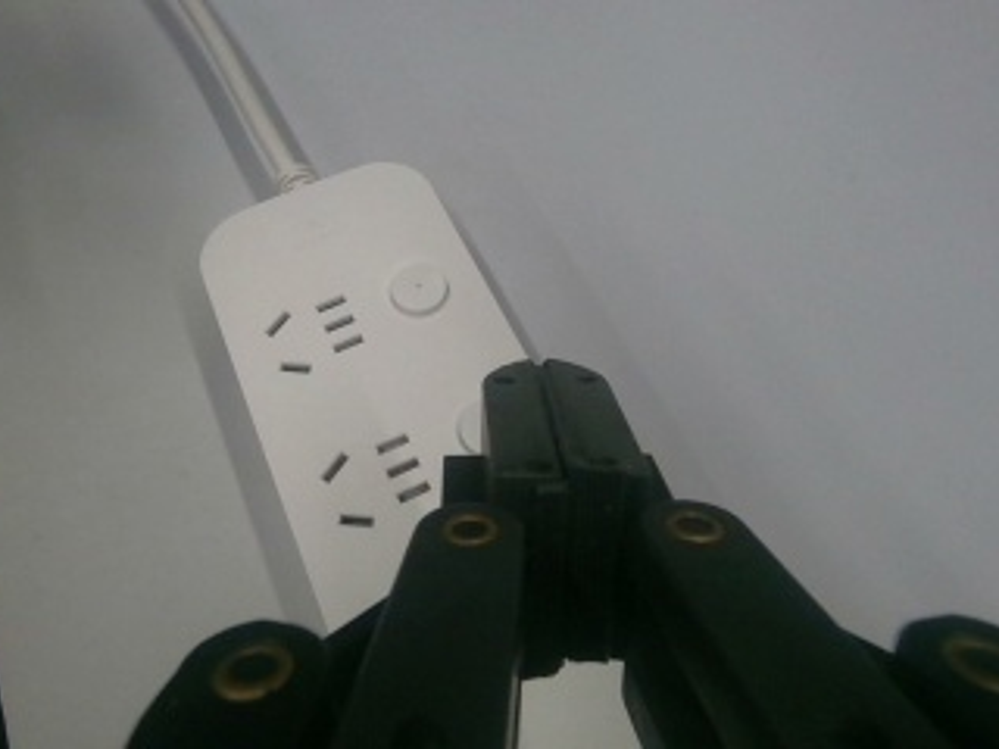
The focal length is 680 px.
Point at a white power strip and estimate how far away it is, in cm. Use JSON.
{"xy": [366, 329], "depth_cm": 17.2}
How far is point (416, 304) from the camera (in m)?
0.173
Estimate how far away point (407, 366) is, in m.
0.168
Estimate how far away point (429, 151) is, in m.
0.237
